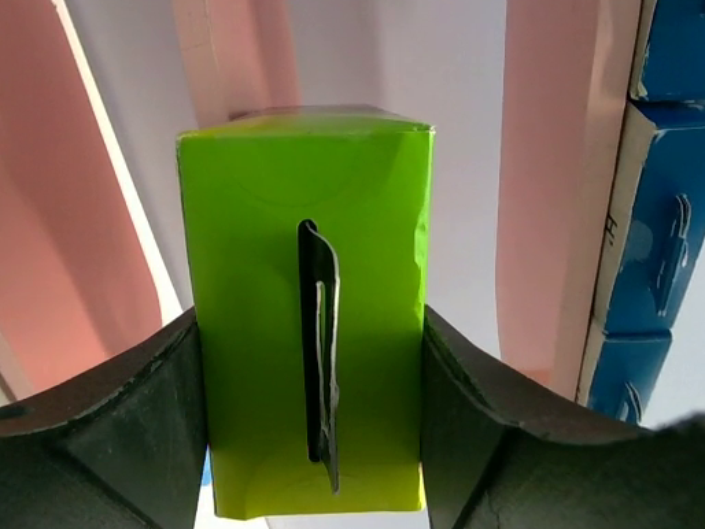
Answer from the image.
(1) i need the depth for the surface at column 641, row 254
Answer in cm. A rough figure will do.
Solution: 24 centimeters
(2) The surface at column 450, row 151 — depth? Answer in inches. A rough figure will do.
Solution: 20 inches
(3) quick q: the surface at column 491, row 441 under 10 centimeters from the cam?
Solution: yes
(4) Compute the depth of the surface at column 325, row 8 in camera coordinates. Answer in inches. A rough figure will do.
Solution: 17 inches
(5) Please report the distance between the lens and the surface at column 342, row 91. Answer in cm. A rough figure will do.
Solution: 48 centimeters
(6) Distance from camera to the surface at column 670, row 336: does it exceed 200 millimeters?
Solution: yes
